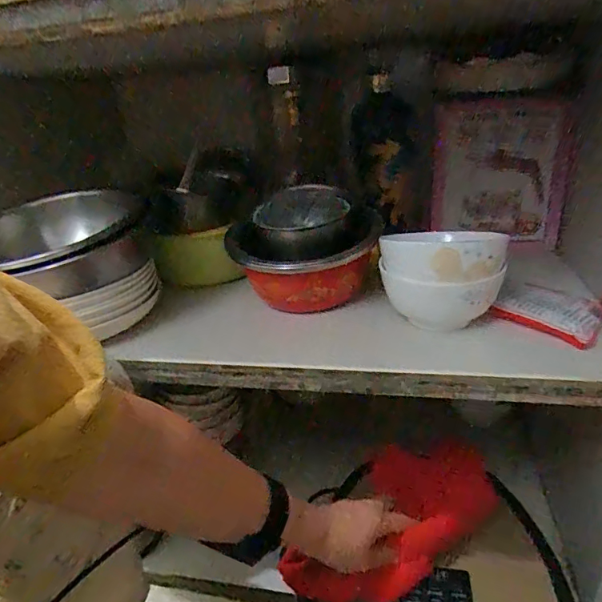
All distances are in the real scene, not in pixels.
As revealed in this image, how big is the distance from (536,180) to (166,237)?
0.538m

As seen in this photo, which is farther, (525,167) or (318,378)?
(525,167)

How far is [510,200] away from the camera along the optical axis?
2.236 ft

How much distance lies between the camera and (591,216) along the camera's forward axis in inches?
25.95

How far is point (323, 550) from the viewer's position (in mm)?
477

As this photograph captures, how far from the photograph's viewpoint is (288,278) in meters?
0.523

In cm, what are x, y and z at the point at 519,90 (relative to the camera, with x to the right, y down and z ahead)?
(28.8, -27.7, 59.9)

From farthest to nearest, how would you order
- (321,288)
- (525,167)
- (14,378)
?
(525,167)
(321,288)
(14,378)

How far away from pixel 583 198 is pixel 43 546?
76.9 centimetres

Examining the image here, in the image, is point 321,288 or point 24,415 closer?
point 24,415

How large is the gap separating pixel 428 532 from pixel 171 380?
340 millimetres

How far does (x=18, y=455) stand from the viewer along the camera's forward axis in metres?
0.252

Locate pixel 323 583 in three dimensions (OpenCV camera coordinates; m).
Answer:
(0.026, 0.318, 0.512)

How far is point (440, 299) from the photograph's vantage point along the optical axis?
0.461 m

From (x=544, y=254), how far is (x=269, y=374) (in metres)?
0.489

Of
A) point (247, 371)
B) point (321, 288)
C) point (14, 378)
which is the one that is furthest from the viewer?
point (321, 288)

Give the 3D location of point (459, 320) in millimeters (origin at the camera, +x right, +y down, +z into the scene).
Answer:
(166, 21, 479)

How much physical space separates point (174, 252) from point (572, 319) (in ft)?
1.664

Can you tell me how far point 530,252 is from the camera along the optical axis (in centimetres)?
70.3

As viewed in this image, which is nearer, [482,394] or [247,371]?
[482,394]

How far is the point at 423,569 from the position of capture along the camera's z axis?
515mm

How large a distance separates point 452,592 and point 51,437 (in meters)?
0.466

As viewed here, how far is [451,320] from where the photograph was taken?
18.97 inches
